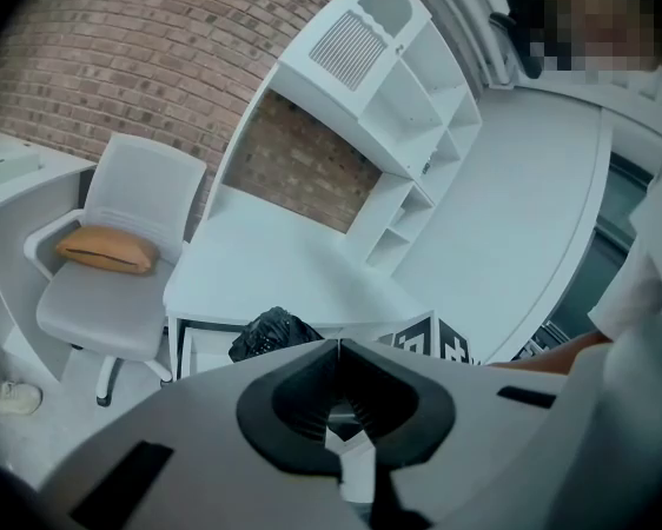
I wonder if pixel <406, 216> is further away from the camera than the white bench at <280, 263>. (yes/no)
yes
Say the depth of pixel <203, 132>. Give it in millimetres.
Its depth is about 523 mm.
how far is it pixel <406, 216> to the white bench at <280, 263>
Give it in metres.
0.835 m or so.
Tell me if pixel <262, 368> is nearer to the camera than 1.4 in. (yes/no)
no
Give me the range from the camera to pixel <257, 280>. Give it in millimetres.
Looks like 397 mm.
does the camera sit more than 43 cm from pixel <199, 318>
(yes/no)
no
